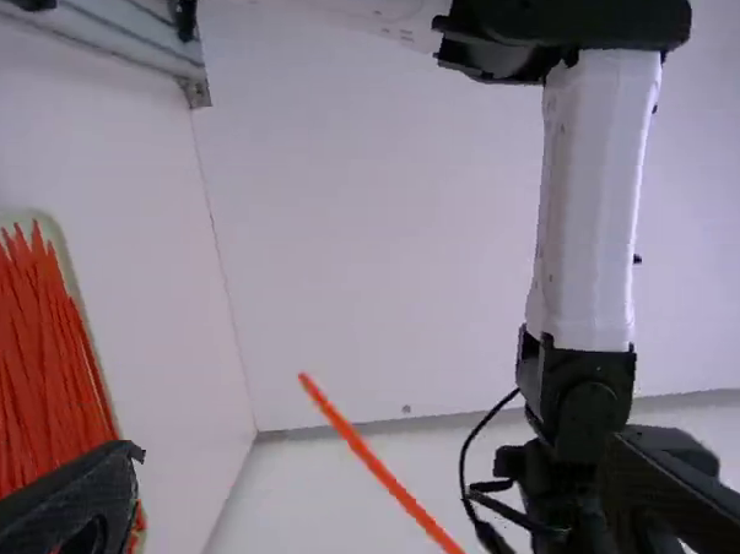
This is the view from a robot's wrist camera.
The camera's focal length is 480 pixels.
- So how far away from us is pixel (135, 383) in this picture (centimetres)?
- 55.0 centimetres
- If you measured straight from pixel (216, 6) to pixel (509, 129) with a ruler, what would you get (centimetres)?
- 50.8 centimetres
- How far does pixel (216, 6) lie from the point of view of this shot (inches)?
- 30.0 inches
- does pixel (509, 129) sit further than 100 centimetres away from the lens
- no
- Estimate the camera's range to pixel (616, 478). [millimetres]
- 88 millimetres
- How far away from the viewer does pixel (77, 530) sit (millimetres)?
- 76 millimetres
